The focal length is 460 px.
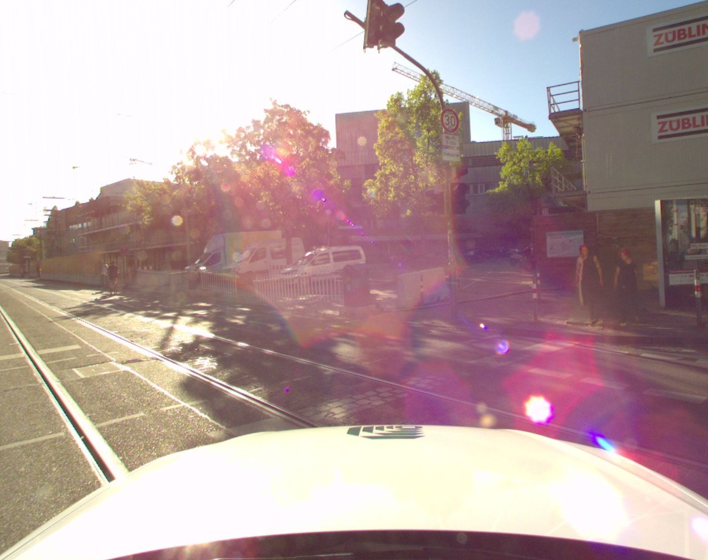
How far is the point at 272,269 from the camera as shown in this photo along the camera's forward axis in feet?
87.6

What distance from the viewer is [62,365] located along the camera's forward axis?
7.89 metres

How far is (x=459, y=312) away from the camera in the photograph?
11.8 m

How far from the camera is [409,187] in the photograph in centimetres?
3632

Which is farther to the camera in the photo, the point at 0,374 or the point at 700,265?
the point at 700,265

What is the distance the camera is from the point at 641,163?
14473mm

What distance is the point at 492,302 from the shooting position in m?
12.9

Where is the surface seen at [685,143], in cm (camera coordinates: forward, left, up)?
(1380, -1053, 427)

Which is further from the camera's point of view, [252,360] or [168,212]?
[168,212]

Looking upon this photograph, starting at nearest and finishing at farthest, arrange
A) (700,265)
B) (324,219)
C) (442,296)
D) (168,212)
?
(700,265) → (442,296) → (168,212) → (324,219)

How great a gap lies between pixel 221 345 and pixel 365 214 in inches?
2235

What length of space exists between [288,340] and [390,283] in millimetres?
12834

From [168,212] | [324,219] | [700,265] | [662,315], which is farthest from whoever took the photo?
[324,219]

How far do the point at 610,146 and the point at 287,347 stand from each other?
13136 mm

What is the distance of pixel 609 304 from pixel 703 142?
8.38 meters

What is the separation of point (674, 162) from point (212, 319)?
49.1 ft

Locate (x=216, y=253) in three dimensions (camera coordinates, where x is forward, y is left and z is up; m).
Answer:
(32.06, 9.28, 1.83)

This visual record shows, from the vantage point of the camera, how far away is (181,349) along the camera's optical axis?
8.77m

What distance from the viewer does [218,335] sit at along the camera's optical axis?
1010cm

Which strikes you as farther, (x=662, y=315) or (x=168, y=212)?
(x=168, y=212)

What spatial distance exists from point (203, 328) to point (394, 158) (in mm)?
28612

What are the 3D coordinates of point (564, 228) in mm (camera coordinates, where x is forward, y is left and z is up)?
(14850, -7004, 1696)

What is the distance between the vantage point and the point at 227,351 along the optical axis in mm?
8244
